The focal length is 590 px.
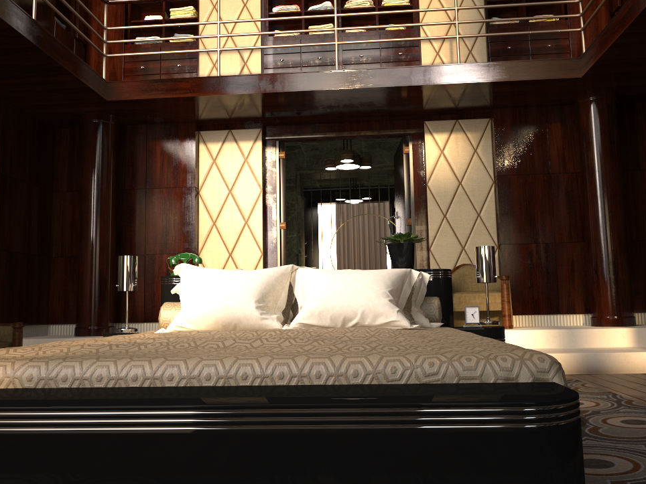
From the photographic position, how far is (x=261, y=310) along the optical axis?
2364mm

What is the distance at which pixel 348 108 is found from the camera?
5202 millimetres

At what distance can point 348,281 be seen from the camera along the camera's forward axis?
2.37 meters

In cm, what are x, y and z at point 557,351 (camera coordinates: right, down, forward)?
(163, 76, 413)

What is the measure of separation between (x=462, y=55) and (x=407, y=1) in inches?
32.2

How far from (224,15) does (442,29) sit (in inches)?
81.3

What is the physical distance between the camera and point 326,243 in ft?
23.9

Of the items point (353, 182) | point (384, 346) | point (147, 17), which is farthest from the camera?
point (353, 182)

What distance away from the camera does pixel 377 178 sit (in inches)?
288

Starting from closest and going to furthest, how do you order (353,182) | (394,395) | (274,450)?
(274,450)
(394,395)
(353,182)

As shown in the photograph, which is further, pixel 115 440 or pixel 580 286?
pixel 580 286

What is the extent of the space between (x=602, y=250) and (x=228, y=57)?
3724mm

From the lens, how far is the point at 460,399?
93cm

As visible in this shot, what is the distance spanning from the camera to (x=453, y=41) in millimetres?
5459

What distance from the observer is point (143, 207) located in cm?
544

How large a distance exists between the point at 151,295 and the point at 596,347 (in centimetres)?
369

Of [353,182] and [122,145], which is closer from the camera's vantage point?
[122,145]

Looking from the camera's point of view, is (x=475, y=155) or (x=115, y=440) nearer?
(x=115, y=440)

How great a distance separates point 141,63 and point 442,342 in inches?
202

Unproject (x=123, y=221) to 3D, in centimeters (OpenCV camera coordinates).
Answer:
(-182, -18, 544)

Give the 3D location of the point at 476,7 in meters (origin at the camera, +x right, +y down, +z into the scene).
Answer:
(1.23, -1.88, 4.75)

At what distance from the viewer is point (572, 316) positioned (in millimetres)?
5048

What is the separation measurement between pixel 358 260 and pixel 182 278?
4794 millimetres
